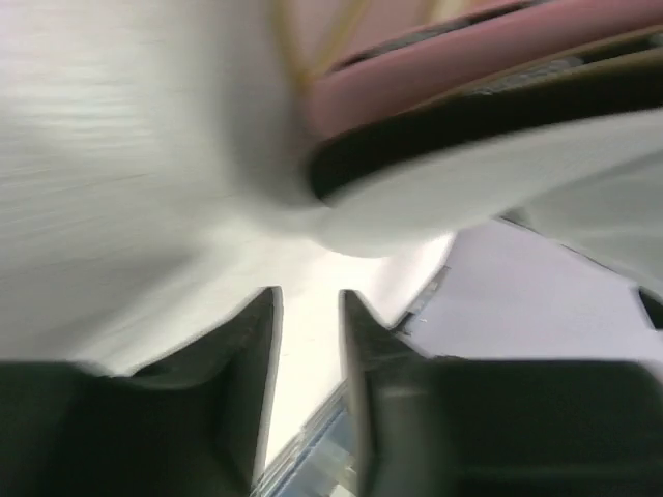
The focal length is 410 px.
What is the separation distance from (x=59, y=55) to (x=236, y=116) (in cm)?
5.9

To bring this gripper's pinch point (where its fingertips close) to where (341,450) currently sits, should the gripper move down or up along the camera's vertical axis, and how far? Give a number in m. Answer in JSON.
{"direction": "down", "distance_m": 0.361}

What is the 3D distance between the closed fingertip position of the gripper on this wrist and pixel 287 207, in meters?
0.059

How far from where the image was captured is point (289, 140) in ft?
0.558

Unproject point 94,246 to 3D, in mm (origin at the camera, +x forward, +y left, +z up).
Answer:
(113, 64, 2)

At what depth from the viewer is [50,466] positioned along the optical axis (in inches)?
1.27

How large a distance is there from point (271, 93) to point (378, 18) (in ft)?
0.243

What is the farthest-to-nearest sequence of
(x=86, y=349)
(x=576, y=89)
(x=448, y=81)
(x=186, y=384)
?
(x=86, y=349), (x=448, y=81), (x=576, y=89), (x=186, y=384)

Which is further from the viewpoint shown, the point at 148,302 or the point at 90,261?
the point at 148,302

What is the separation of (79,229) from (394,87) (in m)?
0.092

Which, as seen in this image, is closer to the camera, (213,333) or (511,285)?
(213,333)

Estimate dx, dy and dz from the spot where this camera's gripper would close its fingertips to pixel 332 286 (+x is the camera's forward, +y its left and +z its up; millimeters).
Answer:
(150, -11, -8)

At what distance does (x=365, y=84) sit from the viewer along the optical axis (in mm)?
112

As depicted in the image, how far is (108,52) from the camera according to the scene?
0.092 metres

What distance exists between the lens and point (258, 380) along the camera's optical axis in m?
0.105

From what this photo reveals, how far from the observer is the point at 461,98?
95mm

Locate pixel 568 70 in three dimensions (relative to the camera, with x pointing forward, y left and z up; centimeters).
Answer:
(8.6, -5.2, 3.9)

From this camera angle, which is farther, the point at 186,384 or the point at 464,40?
the point at 464,40

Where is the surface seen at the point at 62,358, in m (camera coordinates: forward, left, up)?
(0.121, 0.078, -0.032)

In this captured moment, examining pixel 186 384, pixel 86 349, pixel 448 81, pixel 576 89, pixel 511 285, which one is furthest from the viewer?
pixel 511 285

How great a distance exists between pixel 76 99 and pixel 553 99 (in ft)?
0.343

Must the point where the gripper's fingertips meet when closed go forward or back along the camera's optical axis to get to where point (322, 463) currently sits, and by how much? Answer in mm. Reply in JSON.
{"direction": "forward", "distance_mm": 501}

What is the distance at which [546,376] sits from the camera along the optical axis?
0.034m

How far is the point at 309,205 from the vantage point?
0.694 feet

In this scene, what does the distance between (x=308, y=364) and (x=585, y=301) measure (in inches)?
24.43

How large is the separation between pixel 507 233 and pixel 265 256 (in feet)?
2.205

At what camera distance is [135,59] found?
0.323ft
